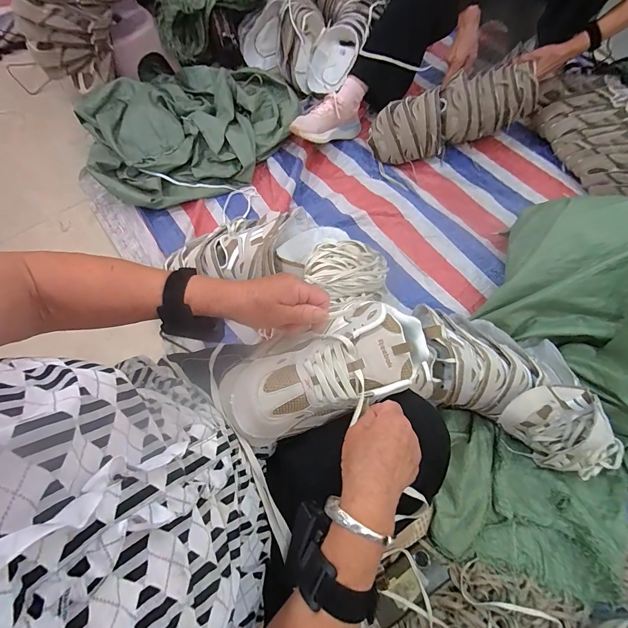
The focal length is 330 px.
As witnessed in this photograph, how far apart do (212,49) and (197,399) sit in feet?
4.49

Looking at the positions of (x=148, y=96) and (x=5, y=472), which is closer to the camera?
(x=5, y=472)

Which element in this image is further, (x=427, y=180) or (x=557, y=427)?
(x=427, y=180)

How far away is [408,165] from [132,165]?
0.83 m

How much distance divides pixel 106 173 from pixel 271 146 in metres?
0.50

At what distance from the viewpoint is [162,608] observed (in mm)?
197

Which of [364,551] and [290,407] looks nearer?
[364,551]

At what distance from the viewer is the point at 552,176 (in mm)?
1034

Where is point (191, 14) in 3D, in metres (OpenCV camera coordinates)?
(-0.410, -1.001, 1.117)

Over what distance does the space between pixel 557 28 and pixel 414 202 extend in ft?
2.01

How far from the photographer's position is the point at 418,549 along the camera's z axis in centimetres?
66.7

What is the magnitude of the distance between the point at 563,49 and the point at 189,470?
1257mm

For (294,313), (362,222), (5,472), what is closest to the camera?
(5,472)

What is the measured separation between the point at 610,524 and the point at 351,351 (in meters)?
0.71

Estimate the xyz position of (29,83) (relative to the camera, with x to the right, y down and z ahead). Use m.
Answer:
(-1.045, -0.845, 1.225)

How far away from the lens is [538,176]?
104.0 centimetres

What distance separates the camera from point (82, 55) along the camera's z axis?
979 millimetres

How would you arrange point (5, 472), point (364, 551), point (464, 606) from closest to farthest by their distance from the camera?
point (5, 472) < point (364, 551) < point (464, 606)

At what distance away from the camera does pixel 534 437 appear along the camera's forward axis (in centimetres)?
65.4

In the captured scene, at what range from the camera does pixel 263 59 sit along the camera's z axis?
49.23 inches

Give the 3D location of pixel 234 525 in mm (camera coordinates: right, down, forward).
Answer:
(-66, 177, 279)

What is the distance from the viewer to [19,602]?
0.14 m

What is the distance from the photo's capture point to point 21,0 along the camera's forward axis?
866 millimetres
